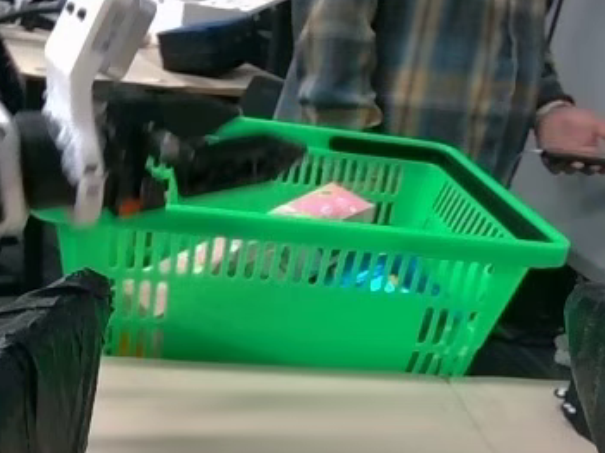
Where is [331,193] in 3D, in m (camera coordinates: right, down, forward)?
(0.031, -0.033, 0.713)

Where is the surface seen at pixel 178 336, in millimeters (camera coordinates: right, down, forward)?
(-97, 87, 528)

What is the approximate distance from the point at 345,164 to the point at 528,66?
0.384 metres

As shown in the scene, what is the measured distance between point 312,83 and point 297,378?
462 millimetres

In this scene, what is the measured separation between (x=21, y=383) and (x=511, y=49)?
98.2cm

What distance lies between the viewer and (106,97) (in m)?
0.325

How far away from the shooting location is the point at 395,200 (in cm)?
77.9

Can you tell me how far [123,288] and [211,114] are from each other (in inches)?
7.79

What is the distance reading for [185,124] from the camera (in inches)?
13.68

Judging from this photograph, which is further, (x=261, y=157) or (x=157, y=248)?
(x=157, y=248)

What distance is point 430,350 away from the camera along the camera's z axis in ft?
1.816

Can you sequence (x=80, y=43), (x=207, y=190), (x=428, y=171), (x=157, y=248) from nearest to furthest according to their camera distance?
(x=80, y=43)
(x=207, y=190)
(x=157, y=248)
(x=428, y=171)

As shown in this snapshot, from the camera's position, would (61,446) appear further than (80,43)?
No

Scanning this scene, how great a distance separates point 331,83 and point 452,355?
0.428 m

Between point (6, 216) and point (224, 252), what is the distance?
0.688 feet

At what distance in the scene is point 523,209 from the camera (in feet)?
1.916

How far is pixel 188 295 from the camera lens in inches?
20.30

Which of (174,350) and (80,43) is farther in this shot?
(174,350)

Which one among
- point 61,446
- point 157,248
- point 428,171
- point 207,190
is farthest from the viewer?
point 428,171

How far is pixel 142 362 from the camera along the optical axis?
50.7 cm

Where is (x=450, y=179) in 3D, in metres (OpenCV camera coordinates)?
(0.154, -0.048, 0.715)

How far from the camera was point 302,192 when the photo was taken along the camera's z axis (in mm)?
767

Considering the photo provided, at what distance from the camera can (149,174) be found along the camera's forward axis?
14.12 inches
